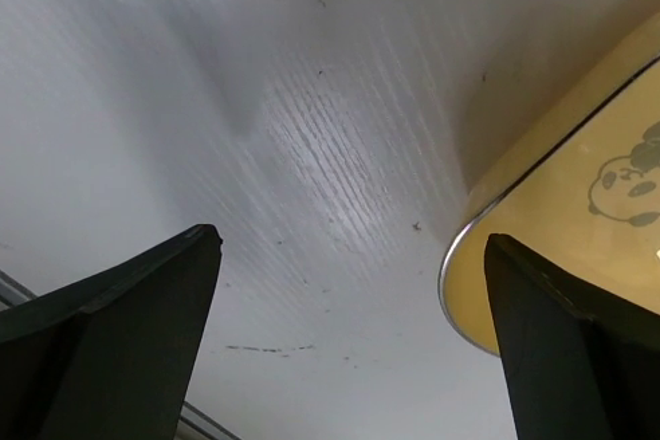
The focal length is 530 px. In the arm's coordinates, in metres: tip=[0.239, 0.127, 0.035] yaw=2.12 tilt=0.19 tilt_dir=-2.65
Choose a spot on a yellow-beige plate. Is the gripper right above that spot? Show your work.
Yellow-beige plate: at (655, 183)
Spot straight below the gripper: (351, 179)
Error right in the picture ≈ 0.097 m
Error up in the picture ≈ 0.002 m
Picture right, in the arm's axes = (cos(yaw), sin(yaw)) = (cos(2.12), sin(2.12)) = (-0.522, 0.853)
Picture up, in the arm's axes = (-sin(yaw), cos(yaw)) = (-0.853, -0.522)
Move = error right × picture right + error up × picture up = 0.097 × (-0.522, 0.853) + 0.002 × (-0.853, -0.522) = (-0.052, 0.082) m
Goal = tip + move = (0.239, 0.127) + (-0.052, 0.082) = (0.187, 0.209) m
Length of the move = √((-0.052)² + 0.082²) = 0.097 m
Lined up (within 0.02 m)? 0.097 ≥ 0.02, so no
